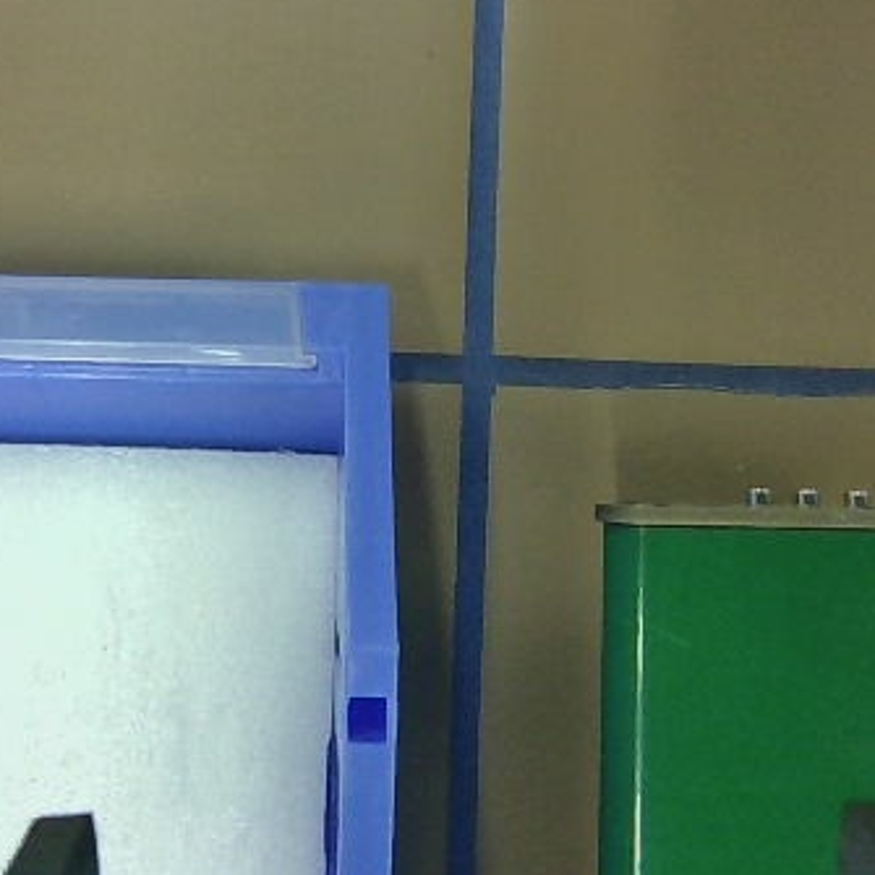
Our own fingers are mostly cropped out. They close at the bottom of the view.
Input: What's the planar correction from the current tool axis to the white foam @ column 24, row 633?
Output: Move the gripper 11.9cm left and 3.7cm down.
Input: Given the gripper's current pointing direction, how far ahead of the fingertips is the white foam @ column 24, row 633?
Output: 20.9cm from the fingertips.
